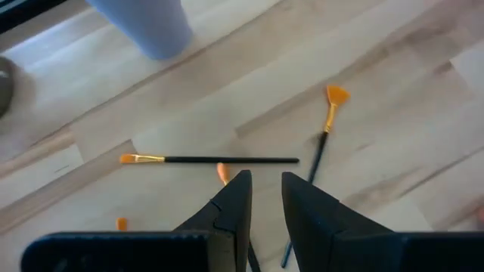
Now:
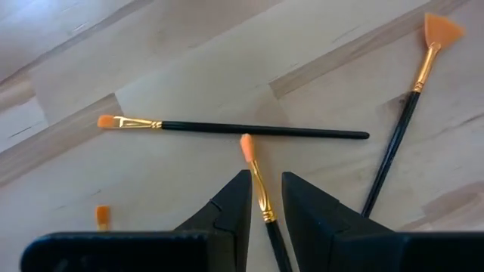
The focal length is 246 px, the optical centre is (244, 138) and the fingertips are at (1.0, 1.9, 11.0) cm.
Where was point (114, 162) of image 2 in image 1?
[131, 187]
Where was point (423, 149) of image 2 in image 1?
[334, 168]
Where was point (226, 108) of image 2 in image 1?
[207, 146]
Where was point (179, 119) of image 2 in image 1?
[176, 155]
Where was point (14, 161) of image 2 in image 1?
[57, 189]
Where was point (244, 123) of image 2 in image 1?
[219, 156]
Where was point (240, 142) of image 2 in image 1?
[216, 168]
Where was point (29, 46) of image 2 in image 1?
[71, 110]
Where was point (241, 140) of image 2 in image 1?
[217, 167]
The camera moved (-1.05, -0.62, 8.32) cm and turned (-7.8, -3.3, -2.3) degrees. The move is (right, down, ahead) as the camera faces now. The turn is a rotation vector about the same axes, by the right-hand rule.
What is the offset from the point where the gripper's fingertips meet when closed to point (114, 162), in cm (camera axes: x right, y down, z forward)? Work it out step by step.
In image 1: (131, 187)
Lens distortion: small
With the camera's turn undone = (131, 187) rotated by (7.8, 3.3, 2.3) degrees = (148, 148)
Disparity in x = 148 − 114 = 34 px
Pixels from centre = 148 − 244 = -96 px
Depth = (focal length × move right − pixels from centre × move ahead) ÷ disparity = (246 × (-1.05) − (-96) × 8.32) ÷ 34 = (-258.3 − (-798.72)) ÷ 34 = 540.42 ÷ 34 = 15.9 cm
Right of the camera = (x − centre x) × depth ÷ focal length = (114 − 244) × 15.9 ÷ 246 = -8.4 cm
Down from the camera = (y − centre y) × depth ÷ focal length = (162 − 138) × 15.9 ÷ 246 = 1.6 cm
From the fingertips = (right, down, depth) − fingertips = (-8.4, 1.6, 15.9) − (1.0, 1.9, 11.0) = (-9.4, -0.3, 4.9) cm
Between the fingers? no
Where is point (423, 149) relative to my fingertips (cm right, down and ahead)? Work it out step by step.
In image 1: (334, 168)
Lens distortion: small
With the camera's turn undone = (334, 168) rotated by (7.8, 3.3, 2.3) degrees = (349, 139)
Disparity in x = 349 − 423 = -74 px
Pixels from centre = 349 − 244 = 105 px
Depth = (focal length × move right − pixels from centre × move ahead) ÷ disparity = (246 × (-1.05) − 105 × 8.32) ÷ (-74) = (-258.3 − 873.6) ÷ (-74) = -1131.9 ÷ (-74) = 15.3 cm
Right of the camera ≈ 11.3 cm
Down from the camera ≈ 0.7 cm
From the fingertips = (right, down, depth) − fingertips = (11.3, 0.7, 15.3) − (1.0, 1.9, 11.0) = (10.3, -1.2, 4.3) cm
Between the fingers? no
